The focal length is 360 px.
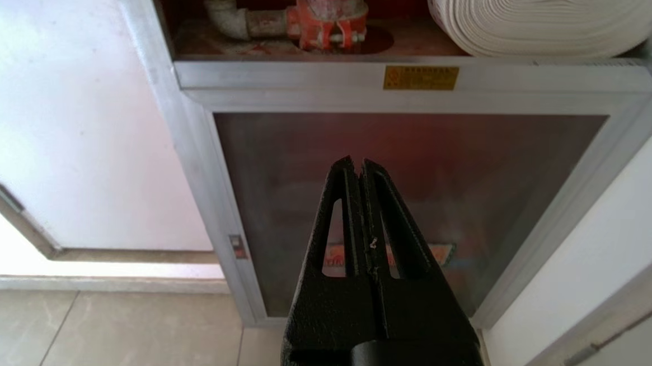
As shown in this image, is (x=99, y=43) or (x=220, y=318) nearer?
(x=99, y=43)

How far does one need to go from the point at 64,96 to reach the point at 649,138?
1039 millimetres

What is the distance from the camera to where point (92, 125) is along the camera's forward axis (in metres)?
0.796

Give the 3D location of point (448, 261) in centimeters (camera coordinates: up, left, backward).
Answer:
(-16.7, -26.0, -77.7)

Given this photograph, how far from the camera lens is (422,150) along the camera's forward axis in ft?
1.802

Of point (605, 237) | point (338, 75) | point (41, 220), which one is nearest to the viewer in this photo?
point (338, 75)

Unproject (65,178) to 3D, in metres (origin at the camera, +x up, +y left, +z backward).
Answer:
(0.012, 0.664, -0.921)

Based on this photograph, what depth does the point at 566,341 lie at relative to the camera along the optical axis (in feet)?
2.274

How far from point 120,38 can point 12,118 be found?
35.9 cm

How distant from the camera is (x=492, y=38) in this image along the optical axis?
453 millimetres

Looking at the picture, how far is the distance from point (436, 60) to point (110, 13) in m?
0.556

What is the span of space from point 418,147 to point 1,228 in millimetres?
1180

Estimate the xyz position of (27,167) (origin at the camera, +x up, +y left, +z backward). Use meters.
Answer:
(0.039, 0.740, -0.892)

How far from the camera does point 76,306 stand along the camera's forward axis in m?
1.225

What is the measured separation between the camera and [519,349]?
0.874 meters

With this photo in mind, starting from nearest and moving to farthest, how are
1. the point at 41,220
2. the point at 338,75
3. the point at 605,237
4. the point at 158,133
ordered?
the point at 338,75 → the point at 605,237 → the point at 158,133 → the point at 41,220

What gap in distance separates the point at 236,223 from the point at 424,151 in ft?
1.198

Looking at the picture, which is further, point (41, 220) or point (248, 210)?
point (41, 220)

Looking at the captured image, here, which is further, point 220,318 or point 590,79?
point 220,318

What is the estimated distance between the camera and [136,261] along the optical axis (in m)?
1.147

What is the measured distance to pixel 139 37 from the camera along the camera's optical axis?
0.423 m

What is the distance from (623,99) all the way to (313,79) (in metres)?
0.414

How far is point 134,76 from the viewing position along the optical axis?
2.329 feet
